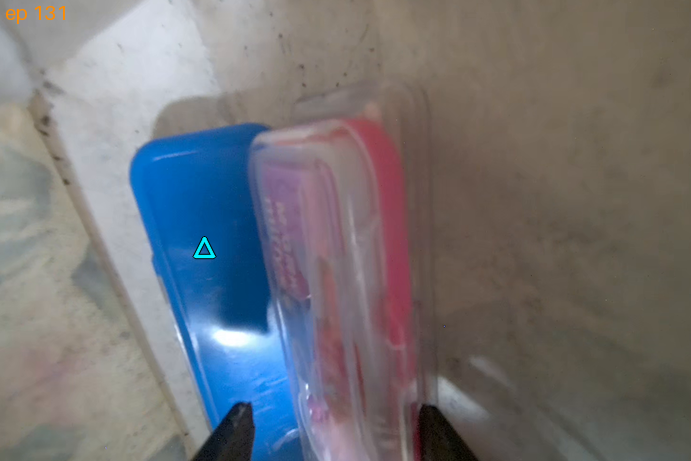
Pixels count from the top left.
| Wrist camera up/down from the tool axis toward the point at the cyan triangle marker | up |
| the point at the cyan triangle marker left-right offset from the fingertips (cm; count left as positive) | 4 |
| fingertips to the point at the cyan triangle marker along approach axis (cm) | 2 |
